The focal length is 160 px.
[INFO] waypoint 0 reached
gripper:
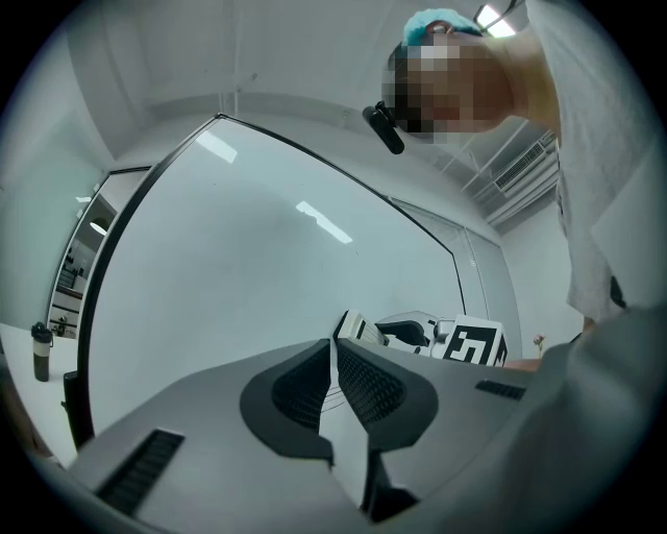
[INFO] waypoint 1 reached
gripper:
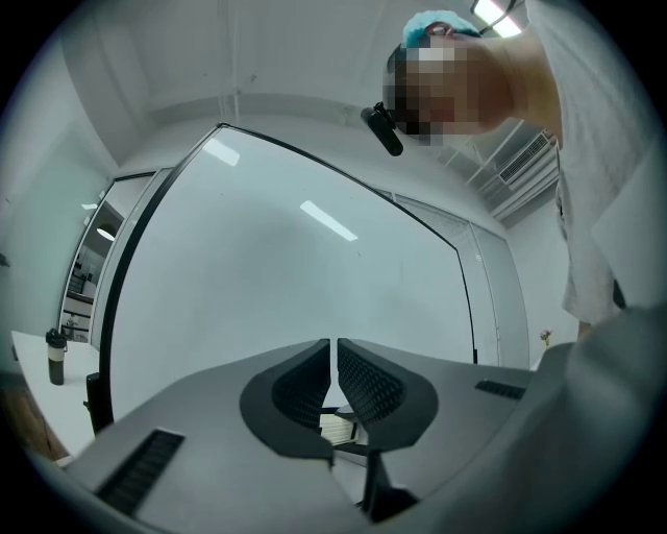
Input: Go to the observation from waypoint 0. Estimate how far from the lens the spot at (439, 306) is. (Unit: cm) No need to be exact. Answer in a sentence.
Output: The spot at (439, 306) lies at roughly 50 cm from the camera.
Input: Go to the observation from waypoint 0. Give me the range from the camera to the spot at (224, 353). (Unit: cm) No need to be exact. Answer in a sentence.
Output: The spot at (224, 353) appears at a camera distance of 16 cm.
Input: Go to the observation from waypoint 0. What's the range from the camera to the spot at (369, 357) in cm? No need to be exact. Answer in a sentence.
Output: The camera sees the spot at (369, 357) at a depth of 8 cm.
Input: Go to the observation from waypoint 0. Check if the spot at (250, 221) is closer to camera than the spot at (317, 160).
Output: yes
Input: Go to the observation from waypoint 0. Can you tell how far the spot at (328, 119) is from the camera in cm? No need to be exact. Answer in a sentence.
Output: The range from the camera to the spot at (328, 119) is 150 cm.
